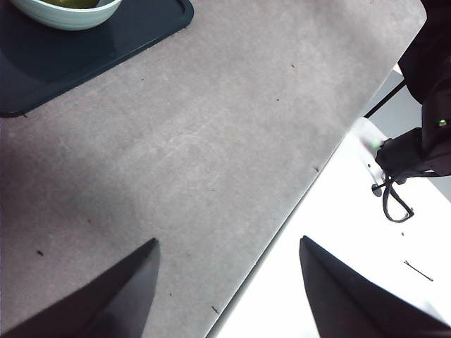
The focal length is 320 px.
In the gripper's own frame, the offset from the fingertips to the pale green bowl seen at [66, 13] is 144 mm left, 100 mm up and 205 mm forward.
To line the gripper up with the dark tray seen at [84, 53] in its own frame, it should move 151 mm left and 67 mm up.
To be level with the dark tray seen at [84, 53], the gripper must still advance 245 mm.
